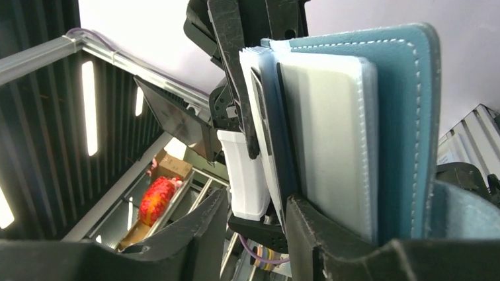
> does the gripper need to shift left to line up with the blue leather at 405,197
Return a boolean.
false
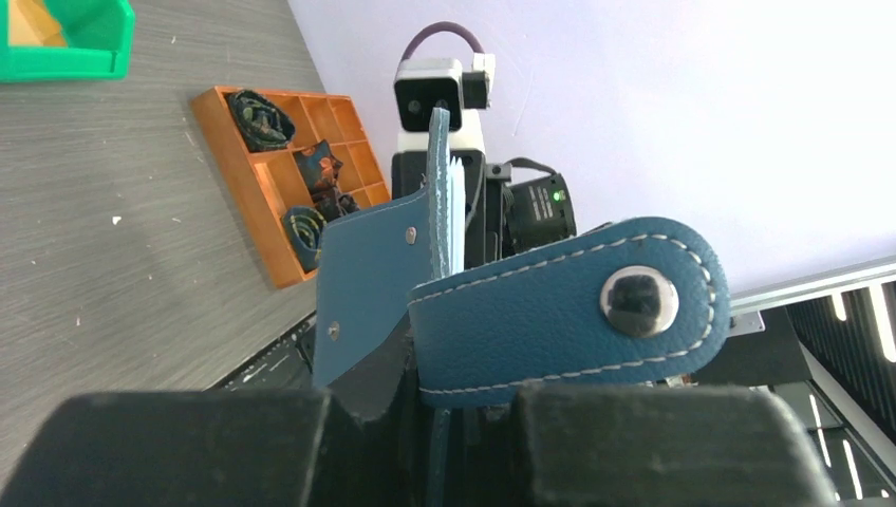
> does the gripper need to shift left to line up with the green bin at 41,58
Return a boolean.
true
